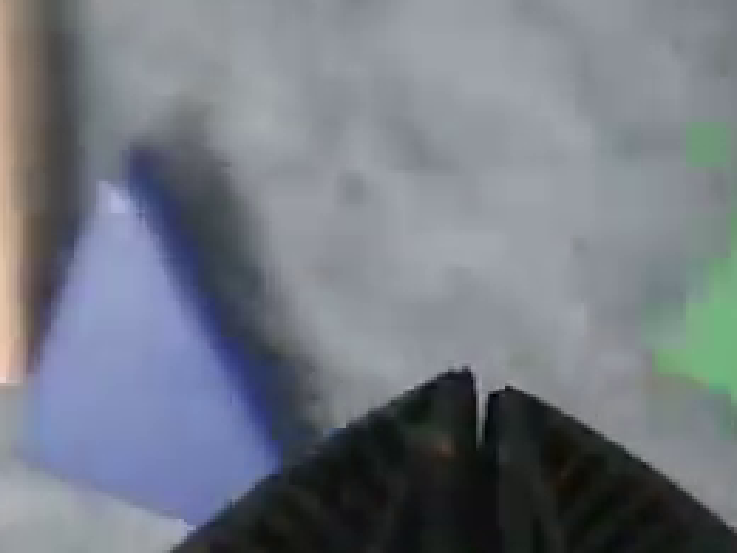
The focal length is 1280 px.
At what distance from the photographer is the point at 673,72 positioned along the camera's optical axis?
0.157 m

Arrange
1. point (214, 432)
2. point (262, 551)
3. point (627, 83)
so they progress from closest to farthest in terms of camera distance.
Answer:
point (262, 551), point (627, 83), point (214, 432)

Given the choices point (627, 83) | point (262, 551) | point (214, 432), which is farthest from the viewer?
point (214, 432)

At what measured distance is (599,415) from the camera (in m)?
0.179

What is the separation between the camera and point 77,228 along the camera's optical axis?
0.177m

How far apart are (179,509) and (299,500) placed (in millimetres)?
81

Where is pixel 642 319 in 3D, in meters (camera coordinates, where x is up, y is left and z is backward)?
(-0.006, -0.037, -0.172)

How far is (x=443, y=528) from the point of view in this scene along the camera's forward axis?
11.6cm

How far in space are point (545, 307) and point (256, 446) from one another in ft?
0.142

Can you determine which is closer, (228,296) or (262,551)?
(262,551)

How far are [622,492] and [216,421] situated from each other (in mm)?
80

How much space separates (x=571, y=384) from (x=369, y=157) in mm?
43

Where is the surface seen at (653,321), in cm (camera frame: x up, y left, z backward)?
(-0.6, -3.8, -17.2)

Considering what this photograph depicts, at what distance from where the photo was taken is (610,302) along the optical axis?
0.172m

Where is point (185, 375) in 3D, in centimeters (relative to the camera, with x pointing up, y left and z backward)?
(-1.3, 2.4, -17.5)

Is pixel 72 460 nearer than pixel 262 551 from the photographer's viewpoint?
No

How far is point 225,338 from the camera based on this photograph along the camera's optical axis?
0.571 ft

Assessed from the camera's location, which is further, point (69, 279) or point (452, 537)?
point (69, 279)

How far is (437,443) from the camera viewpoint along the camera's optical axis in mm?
116

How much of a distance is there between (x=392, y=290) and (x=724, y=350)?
1.77 inches

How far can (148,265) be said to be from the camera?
0.552 ft

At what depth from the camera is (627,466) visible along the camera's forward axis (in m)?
0.113

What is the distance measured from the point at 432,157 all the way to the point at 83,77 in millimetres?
45
